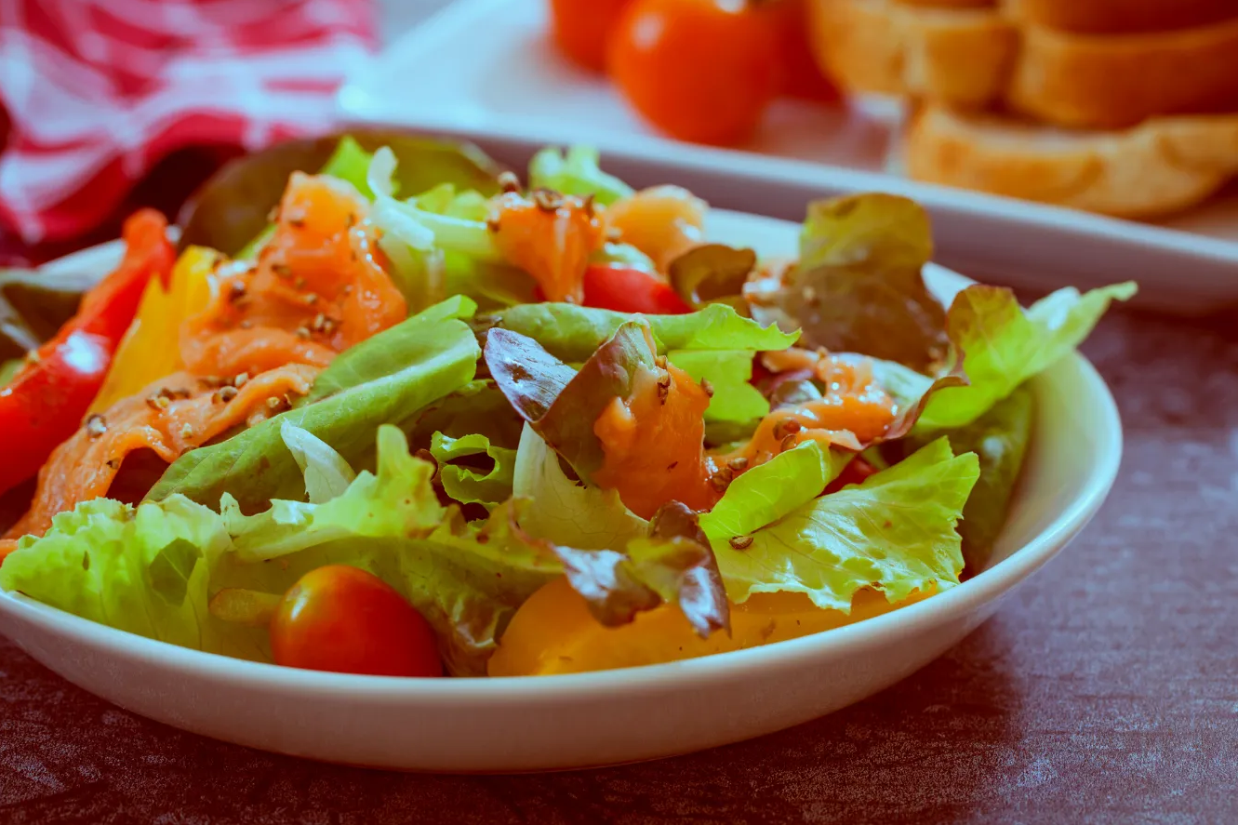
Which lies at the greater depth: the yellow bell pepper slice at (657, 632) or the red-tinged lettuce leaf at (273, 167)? In terms of distance to the camera, between the yellow bell pepper slice at (657, 632) and the red-tinged lettuce leaf at (273, 167) the larger belongs to the red-tinged lettuce leaf.
